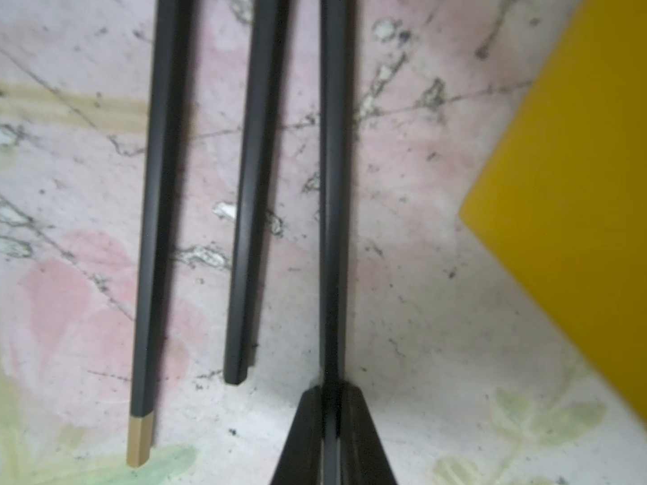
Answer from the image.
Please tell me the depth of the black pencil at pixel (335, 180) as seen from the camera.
around 7.1 cm
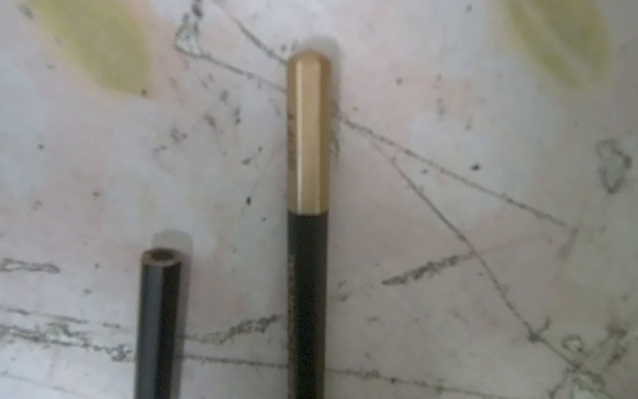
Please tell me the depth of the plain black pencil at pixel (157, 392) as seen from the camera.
around 8.7 cm
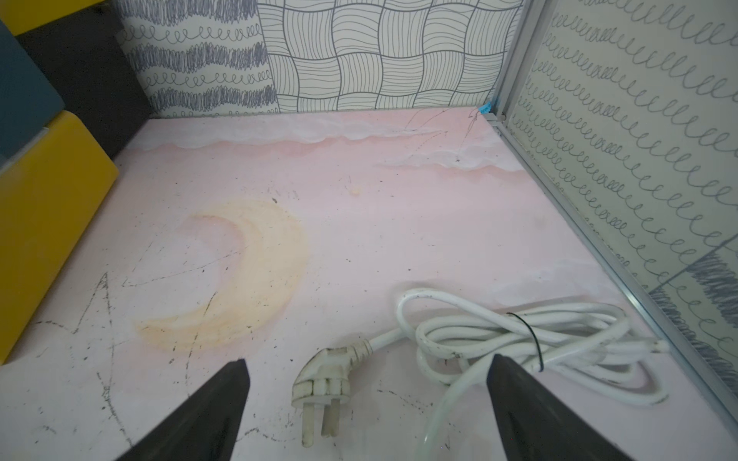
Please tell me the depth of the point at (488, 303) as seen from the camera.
around 21.5 cm
